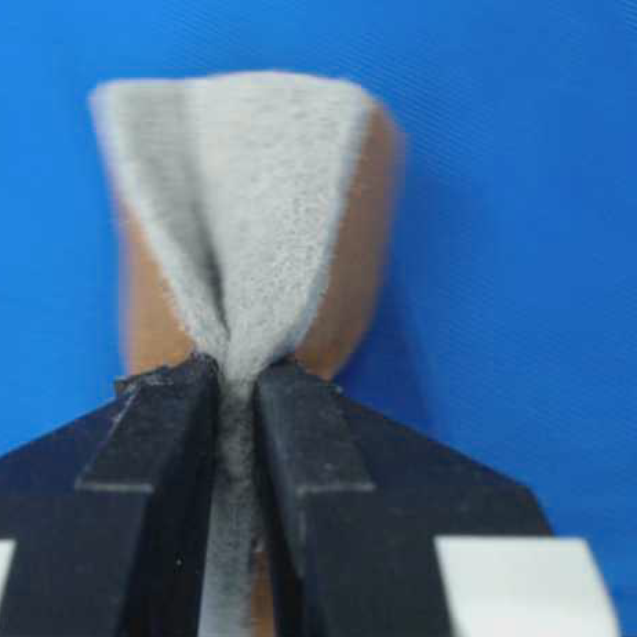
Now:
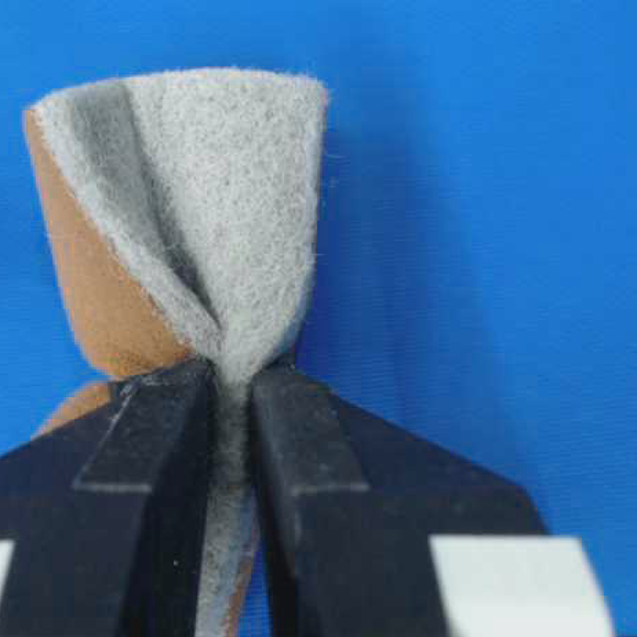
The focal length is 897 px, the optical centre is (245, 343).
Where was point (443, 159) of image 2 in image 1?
hidden
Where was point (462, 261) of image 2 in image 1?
hidden
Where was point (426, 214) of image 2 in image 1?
hidden
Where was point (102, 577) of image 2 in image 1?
on the gripper
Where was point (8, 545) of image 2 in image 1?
on the gripper
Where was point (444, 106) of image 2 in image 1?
hidden
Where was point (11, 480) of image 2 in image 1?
on the gripper
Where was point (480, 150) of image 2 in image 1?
hidden
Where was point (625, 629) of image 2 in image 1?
out of view
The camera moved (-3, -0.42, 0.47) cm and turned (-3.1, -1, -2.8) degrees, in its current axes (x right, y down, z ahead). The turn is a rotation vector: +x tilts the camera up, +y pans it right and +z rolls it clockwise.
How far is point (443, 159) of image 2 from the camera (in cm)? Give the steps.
Match in image 1: hidden, so can't triangulate
Estimated depth: about 17.8 cm
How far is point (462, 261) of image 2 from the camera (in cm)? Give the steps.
Match in image 1: hidden, so can't triangulate
Estimated depth: about 17.6 cm
